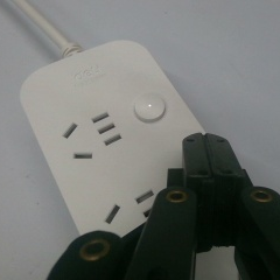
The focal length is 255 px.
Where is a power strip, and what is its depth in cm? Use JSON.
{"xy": [104, 137], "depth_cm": 11.2}
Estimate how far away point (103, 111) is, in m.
0.117
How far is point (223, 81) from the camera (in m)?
0.170
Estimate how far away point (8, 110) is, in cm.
14.6
